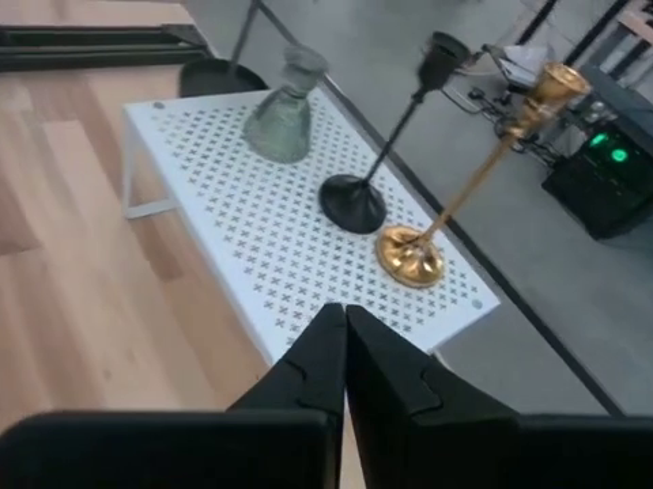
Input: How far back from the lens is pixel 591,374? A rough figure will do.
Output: Pixel 591,374 appears at a camera distance of 75 inches.
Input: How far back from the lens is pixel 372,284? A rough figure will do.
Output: Pixel 372,284 appears at a camera distance of 15 inches.
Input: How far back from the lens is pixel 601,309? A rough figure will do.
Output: Pixel 601,309 appears at a camera distance of 87 inches.
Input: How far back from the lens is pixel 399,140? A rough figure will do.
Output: Pixel 399,140 appears at a camera distance of 97 inches.
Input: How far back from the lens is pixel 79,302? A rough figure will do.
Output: Pixel 79,302 appears at a camera distance of 17 inches.
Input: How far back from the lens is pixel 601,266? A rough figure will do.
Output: Pixel 601,266 appears at a camera distance of 96 inches.
